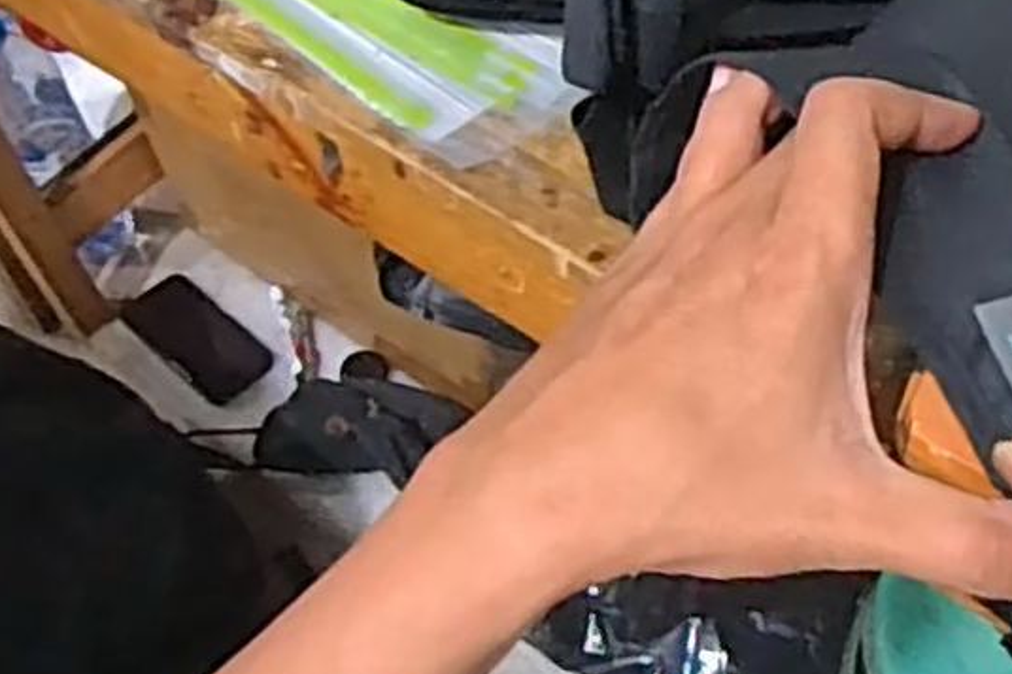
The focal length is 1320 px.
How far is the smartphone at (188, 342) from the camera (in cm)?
138.5
